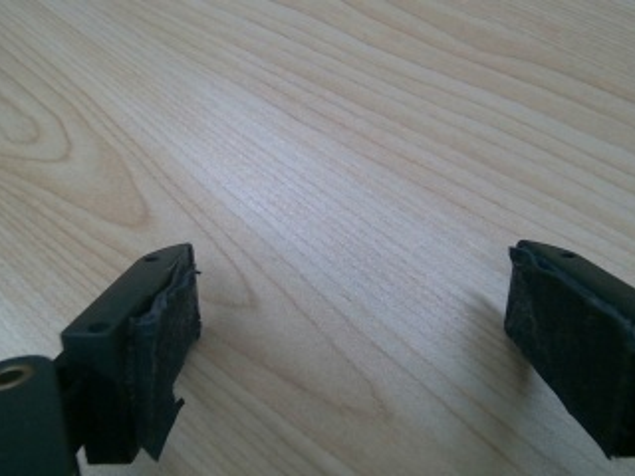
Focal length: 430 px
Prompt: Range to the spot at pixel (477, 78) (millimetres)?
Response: Approximately 148mm.

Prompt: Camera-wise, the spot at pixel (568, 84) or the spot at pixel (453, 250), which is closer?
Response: The spot at pixel (453, 250), by the look of it.

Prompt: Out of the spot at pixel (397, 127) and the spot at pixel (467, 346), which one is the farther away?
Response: The more distant is the spot at pixel (397, 127).

